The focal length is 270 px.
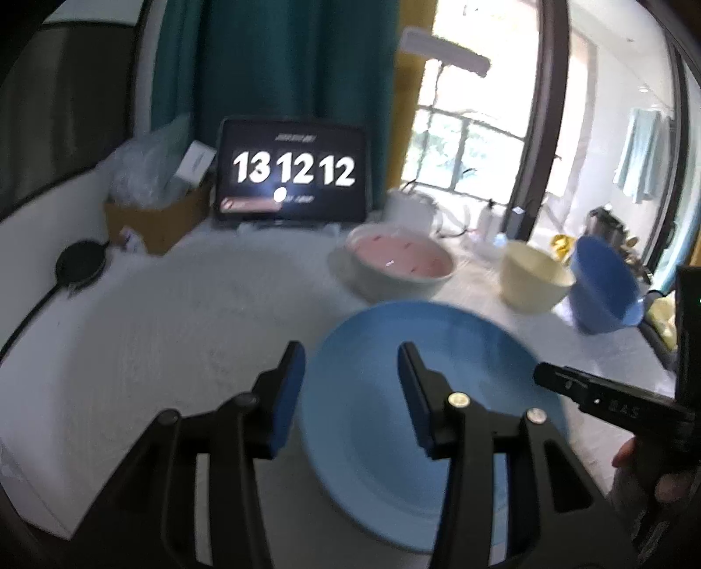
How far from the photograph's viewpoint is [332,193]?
407 millimetres

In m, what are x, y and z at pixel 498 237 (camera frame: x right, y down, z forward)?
(0.294, -0.089, 0.462)

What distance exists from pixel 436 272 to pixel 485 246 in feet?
0.64

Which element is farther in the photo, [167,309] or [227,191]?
[227,191]

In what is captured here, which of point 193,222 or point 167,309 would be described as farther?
point 193,222

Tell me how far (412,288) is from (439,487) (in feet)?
0.56

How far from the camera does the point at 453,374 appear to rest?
0.20 meters

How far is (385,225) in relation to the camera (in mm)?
327

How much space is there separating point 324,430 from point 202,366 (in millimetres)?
114

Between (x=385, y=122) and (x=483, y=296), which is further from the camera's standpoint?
(x=385, y=122)

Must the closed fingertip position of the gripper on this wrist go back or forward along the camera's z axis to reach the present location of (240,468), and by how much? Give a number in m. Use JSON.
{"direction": "back", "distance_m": 0.081}

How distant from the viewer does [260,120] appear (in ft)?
1.18

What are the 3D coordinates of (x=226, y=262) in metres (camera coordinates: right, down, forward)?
(-0.148, -0.024, 0.303)

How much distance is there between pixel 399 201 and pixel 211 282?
0.999ft

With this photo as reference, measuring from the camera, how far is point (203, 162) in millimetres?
287

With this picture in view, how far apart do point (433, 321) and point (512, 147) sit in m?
1.85

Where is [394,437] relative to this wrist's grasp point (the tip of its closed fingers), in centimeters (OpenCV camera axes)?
(3.1, 6.7, 2.3)

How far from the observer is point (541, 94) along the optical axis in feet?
1.30

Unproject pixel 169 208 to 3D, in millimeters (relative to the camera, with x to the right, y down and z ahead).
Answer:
(-224, -93, 272)

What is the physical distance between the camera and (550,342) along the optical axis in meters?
0.26

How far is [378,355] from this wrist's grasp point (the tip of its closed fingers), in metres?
0.07

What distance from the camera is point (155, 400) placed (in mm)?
144

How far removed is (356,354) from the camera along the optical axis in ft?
0.62

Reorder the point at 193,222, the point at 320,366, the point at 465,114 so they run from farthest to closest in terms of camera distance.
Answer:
1. the point at 465,114
2. the point at 193,222
3. the point at 320,366

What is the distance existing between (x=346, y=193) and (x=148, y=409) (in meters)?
0.39

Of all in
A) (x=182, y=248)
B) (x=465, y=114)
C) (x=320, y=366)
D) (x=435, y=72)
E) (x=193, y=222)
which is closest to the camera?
(x=320, y=366)

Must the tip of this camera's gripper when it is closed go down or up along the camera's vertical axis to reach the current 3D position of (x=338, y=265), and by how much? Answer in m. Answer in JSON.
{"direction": "up", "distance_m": 0.057}
